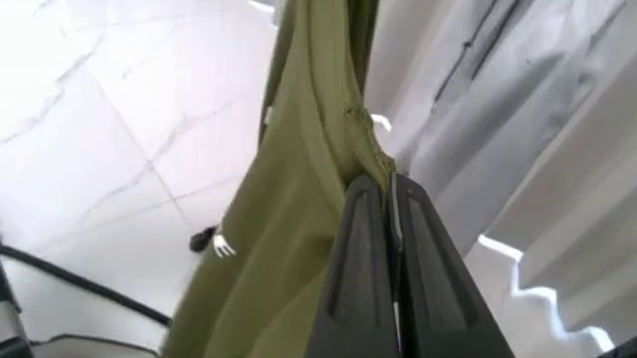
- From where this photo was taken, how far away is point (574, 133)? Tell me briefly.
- Roughly 109 centimetres from the viewpoint.
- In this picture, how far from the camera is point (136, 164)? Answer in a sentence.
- That's 130 centimetres.
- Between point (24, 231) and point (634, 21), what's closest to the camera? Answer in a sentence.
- Point (634, 21) is the nearer one.
